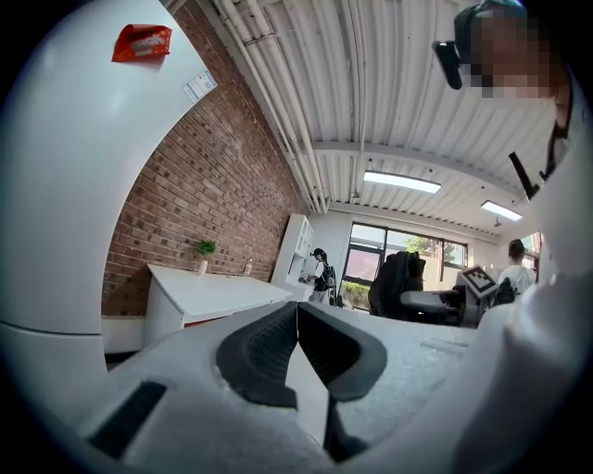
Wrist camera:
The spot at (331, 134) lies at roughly 1841 millimetres from the camera.
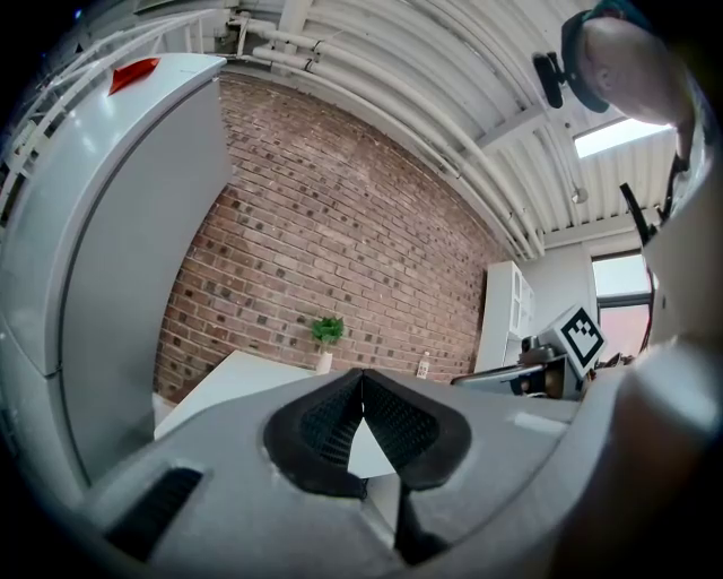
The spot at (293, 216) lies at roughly 826 millimetres from the camera.
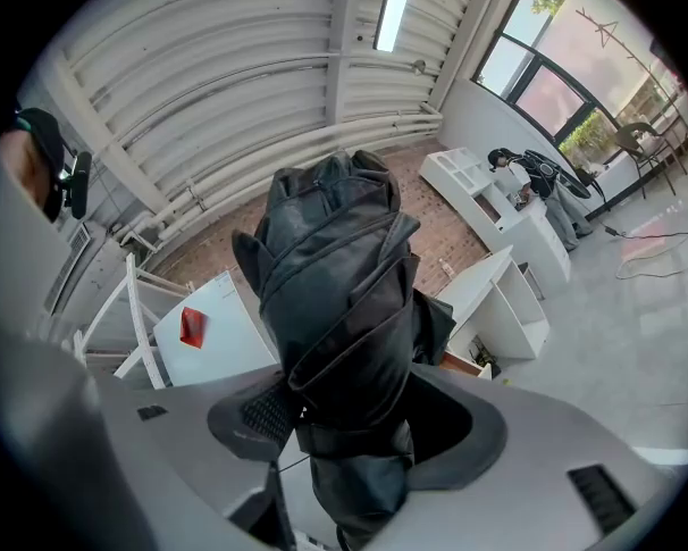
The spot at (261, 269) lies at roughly 92 millimetres from the camera.
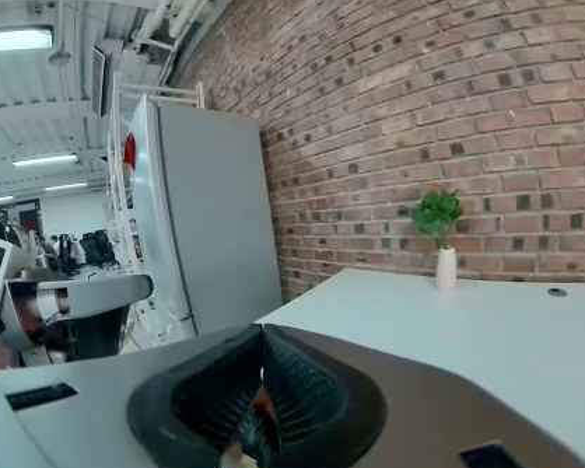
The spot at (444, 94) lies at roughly 546 millimetres from the camera.
